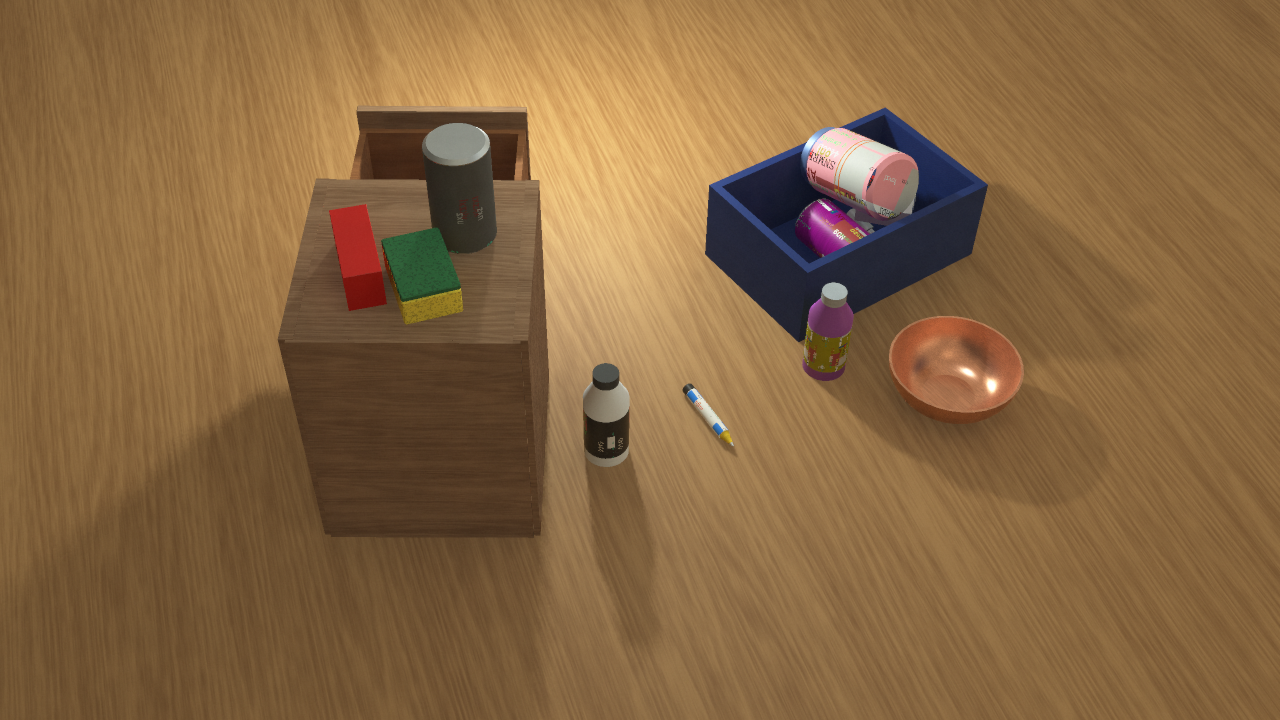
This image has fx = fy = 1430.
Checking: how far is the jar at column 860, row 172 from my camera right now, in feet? 5.9 ft
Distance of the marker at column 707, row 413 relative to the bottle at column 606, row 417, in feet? 0.5 ft
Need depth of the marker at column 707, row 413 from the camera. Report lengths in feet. 5.6 ft
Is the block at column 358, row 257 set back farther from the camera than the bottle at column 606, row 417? No
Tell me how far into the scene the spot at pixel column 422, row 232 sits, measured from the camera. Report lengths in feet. 4.7 ft
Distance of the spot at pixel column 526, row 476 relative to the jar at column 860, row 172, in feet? 2.0 ft
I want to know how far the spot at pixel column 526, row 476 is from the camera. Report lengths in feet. 5.0 ft
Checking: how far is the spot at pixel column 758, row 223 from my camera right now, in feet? 5.9 ft
